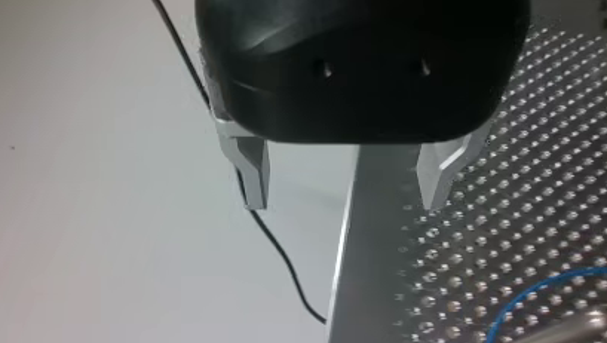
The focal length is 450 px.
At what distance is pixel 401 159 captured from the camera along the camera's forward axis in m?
0.420

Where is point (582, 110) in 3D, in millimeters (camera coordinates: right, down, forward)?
(283, -62, 456)

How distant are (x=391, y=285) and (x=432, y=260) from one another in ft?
0.139

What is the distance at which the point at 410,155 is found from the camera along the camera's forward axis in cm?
42.3

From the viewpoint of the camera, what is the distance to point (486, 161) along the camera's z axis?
1.380 ft

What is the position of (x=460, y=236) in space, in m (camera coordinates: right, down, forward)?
(0.135, 0.056, 0.383)

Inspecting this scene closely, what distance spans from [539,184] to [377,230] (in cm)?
15.8

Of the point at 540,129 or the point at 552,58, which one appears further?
the point at 552,58

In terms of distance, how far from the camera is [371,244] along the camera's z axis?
0.378 metres

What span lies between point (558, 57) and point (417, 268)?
0.299m

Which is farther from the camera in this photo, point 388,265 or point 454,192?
point 454,192

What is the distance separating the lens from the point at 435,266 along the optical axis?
1.209ft

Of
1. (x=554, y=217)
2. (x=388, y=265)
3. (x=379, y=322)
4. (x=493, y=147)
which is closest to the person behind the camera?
(x=379, y=322)

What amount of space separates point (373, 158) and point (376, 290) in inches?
4.91

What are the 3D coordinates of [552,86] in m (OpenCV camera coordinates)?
(0.259, -0.088, 0.469)

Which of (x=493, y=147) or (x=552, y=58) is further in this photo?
(x=552, y=58)

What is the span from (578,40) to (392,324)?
1.271 ft

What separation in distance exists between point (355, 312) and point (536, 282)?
5.93 inches

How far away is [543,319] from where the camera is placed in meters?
0.349

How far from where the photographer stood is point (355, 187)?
0.405m

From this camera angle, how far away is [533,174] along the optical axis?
41.5 centimetres

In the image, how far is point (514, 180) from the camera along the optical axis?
0.411m

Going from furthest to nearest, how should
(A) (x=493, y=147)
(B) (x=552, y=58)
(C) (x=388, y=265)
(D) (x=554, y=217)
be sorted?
(B) (x=552, y=58), (A) (x=493, y=147), (D) (x=554, y=217), (C) (x=388, y=265)
